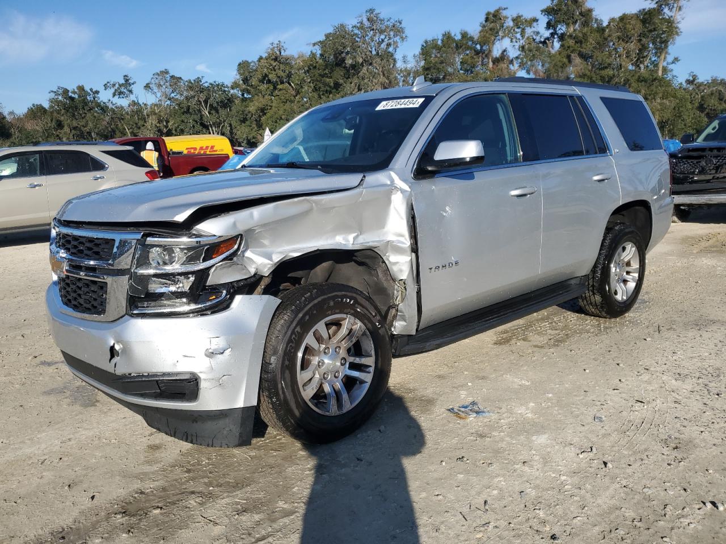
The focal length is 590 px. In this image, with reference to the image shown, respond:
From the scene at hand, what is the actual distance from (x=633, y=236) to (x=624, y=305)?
0.62 m

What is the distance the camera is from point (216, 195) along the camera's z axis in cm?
279

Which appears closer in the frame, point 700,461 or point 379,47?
point 700,461

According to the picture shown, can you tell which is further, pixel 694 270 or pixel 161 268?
pixel 694 270

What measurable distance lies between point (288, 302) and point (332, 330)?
371 millimetres

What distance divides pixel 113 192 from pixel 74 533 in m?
1.67

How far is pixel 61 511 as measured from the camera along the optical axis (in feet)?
8.95

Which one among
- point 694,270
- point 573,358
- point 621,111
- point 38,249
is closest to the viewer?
point 573,358

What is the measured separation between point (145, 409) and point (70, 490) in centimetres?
58

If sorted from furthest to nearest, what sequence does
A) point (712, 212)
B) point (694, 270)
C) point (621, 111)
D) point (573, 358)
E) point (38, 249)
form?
point (712, 212)
point (38, 249)
point (694, 270)
point (621, 111)
point (573, 358)

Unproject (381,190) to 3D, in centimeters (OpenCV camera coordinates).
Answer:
(10, -45, 327)

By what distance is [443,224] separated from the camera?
11.6ft

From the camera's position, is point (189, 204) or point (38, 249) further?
point (38, 249)

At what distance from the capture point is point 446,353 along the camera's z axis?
15.3 ft

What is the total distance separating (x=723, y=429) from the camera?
3.27m

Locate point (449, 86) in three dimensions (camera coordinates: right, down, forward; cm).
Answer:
(58, -125, 398)

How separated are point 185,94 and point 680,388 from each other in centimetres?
5991

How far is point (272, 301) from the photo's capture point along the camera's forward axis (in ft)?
9.30

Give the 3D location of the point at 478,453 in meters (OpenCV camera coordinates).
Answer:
(0.60, 0.95, 3.10)

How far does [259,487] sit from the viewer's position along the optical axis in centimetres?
287

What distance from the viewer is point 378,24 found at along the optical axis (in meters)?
47.9

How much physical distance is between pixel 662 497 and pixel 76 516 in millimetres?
2661

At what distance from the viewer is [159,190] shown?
3027 millimetres
